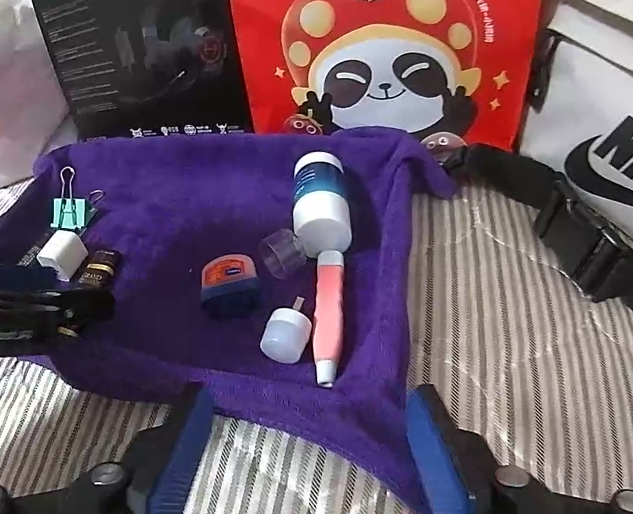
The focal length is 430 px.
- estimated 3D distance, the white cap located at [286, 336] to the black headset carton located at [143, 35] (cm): 29.5
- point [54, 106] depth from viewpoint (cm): 38.3
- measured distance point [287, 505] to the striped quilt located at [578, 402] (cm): 16.5
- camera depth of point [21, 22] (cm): 31.7
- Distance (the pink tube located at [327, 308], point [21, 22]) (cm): 43.2
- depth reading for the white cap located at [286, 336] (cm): 21.6
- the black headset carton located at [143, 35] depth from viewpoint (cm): 31.9
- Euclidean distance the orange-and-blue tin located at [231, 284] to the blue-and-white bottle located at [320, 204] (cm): 7.3
